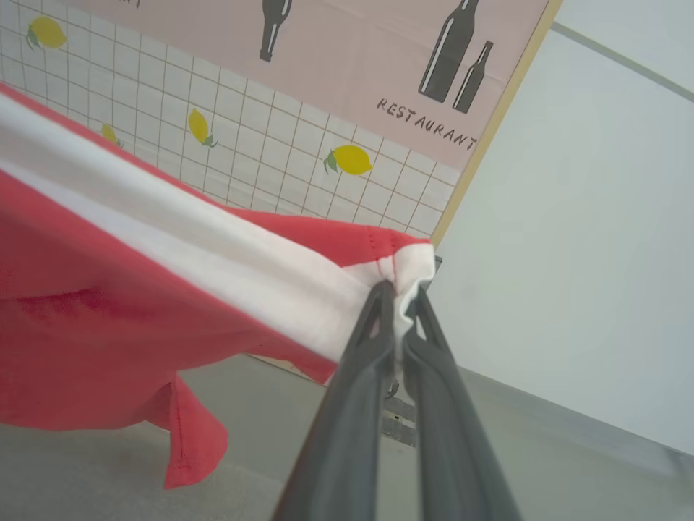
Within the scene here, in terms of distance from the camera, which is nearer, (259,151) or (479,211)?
(259,151)

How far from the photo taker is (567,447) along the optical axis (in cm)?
95.7

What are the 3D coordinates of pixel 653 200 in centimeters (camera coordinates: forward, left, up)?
(63.8, -60.4, 11.9)

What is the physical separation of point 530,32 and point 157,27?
0.590 m

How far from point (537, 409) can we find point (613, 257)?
0.493 meters

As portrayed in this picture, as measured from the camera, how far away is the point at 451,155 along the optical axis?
0.584m

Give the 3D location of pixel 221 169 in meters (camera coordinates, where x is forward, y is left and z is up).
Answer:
(0.696, 0.231, 0.170)

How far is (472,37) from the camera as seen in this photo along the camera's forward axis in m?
0.506

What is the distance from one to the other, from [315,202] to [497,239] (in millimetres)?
392

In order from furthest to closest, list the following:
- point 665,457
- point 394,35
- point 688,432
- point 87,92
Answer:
point 665,457
point 688,432
point 87,92
point 394,35

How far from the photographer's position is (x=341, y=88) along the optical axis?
582 mm

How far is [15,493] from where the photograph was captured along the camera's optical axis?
282 mm

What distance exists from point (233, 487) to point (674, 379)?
3.426 ft

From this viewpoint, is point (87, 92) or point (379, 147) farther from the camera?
point (87, 92)

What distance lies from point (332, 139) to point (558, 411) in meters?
0.937

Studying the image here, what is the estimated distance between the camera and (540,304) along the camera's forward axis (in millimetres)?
794

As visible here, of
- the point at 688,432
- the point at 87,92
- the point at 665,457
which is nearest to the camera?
the point at 87,92

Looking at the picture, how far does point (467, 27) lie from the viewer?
503 mm

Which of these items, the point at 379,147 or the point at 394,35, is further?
the point at 379,147

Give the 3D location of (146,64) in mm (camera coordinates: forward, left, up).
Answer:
(640, 342, 337)

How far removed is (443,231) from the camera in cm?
64.3

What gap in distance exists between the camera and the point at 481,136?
1.839 ft

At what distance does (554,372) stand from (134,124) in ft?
3.571
